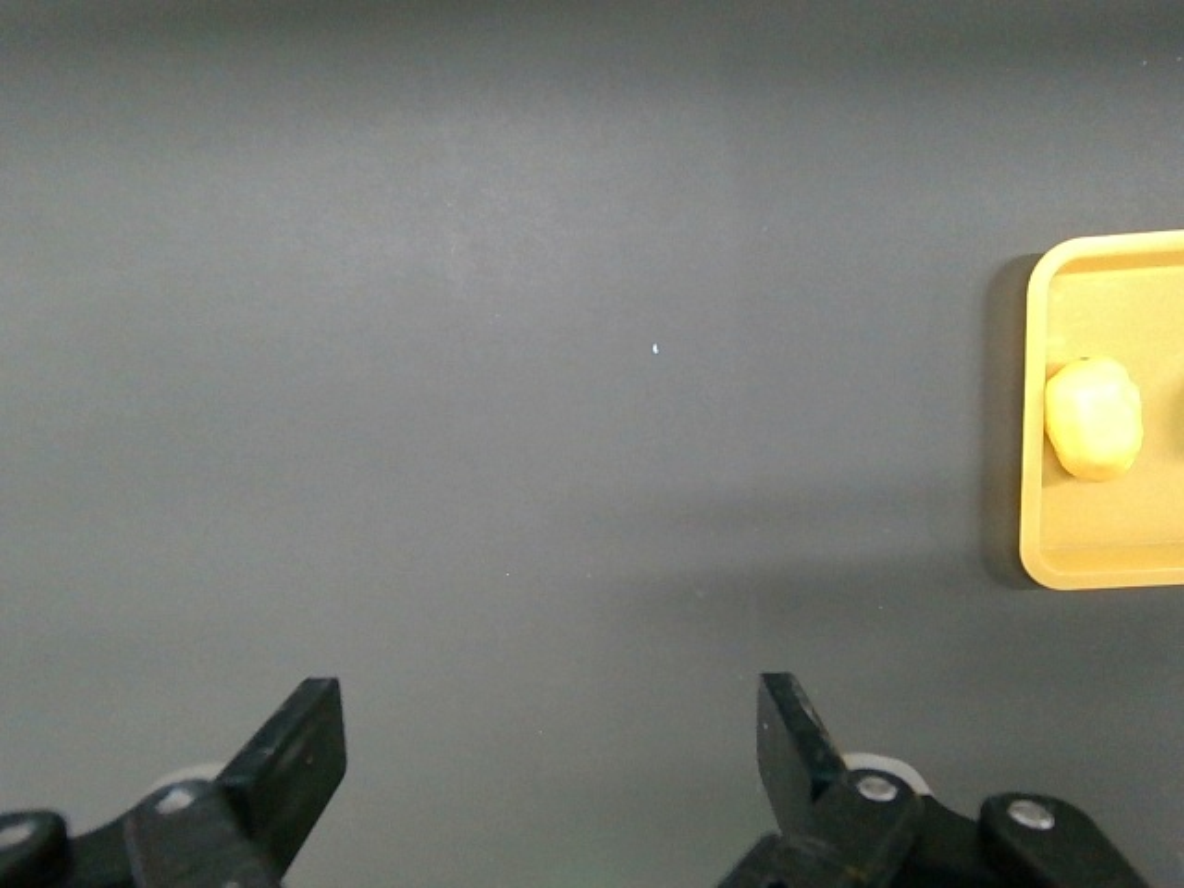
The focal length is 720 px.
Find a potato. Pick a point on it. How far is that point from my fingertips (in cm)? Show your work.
Where the fingertips would meet: pixel (552, 723), depth ≈ 16.4 cm
Potato: pixel (1096, 415), depth ≈ 49.7 cm
Ahead = object depth − fingertip depth = 49.7 − 16.4 = 33.3 cm
Right of the fingertips ≈ 35.9 cm
Down from the fingertips ≈ -8.8 cm
Distance = √(ahead² + right² + down²) = √(33.3² + 35.9² + (-8.8)²) = 49.8 cm
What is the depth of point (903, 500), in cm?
56.9
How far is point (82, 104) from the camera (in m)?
0.544
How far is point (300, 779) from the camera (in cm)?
13.0
